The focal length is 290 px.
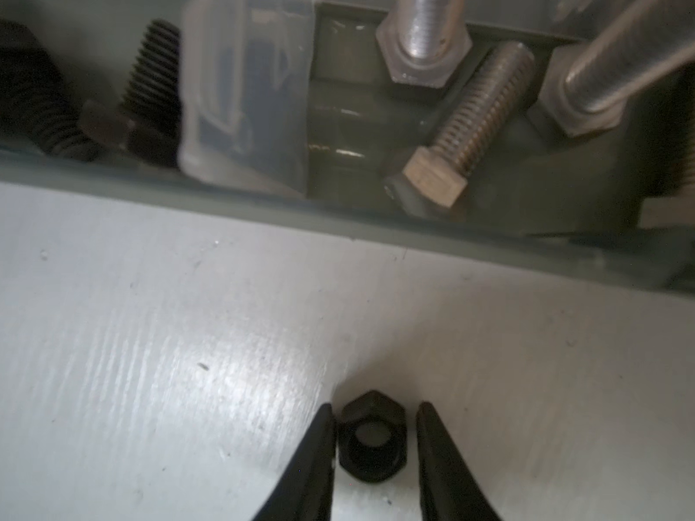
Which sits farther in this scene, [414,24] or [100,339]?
[100,339]

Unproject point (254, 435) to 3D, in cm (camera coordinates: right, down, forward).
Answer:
(-3.1, 5.5, 10.1)

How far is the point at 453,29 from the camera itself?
7.1 cm

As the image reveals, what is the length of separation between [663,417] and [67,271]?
20.2 cm

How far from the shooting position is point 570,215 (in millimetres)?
88

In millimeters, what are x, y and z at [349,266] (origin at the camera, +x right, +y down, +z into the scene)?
(1, 2, 97)

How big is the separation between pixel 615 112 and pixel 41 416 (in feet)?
0.66

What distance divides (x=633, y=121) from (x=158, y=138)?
0.14m

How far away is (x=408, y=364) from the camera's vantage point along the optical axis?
9.6 centimetres

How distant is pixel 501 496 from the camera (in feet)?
0.31

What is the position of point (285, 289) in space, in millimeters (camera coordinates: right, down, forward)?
(-20, 9, 99)

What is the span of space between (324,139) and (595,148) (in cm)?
8.6

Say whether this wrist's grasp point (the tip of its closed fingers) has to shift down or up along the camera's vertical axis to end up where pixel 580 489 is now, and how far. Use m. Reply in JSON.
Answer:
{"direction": "down", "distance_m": 0.022}

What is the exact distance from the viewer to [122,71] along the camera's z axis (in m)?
0.10

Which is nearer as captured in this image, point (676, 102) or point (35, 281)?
point (676, 102)

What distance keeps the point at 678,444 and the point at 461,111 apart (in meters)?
0.12

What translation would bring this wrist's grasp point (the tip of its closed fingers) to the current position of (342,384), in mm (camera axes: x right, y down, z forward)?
(-10, -11, 3)

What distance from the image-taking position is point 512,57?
0.08m

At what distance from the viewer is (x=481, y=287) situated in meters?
0.09

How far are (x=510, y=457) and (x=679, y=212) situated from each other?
0.09 metres

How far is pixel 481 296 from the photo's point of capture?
3.67 inches

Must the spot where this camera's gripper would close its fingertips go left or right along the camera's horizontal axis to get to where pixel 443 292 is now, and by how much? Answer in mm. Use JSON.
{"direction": "right", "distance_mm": 23}

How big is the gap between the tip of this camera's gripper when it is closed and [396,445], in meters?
0.009

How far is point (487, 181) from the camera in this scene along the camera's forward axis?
90mm
